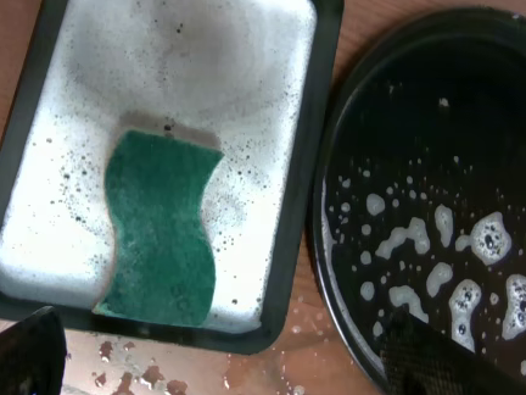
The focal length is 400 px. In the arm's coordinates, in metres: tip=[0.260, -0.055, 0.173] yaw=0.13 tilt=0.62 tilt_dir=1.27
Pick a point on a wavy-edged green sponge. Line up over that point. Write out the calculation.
Wavy-edged green sponge: pixel (158, 233)
Where the gripper would land: (149, 269)
Gap right in the picture ≈ 0.005 m
Gap up in the picture ≈ 0.022 m
Picture right, in the arm's axes = (cos(yaw), sin(yaw)) = (cos(0.13), sin(0.13)) = (0.992, 0.130)
Picture up, in the arm's axes = (-sin(yaw), cos(yaw)) = (-0.130, 0.992)
Move = gap right * picture right + gap up * picture up = 0.005 * (0.992, 0.130) + 0.022 * (-0.130, 0.992) = (0.002, 0.022) m
Goal = tip + move = (0.260, -0.055) + (0.002, 0.022) = (0.262, -0.033) m
Length of the move = sqrt(0.002^2 + 0.022^2) = 0.022 m
Lined up before moving (within 0.02 m)? 0.022 >= 0.02, so no
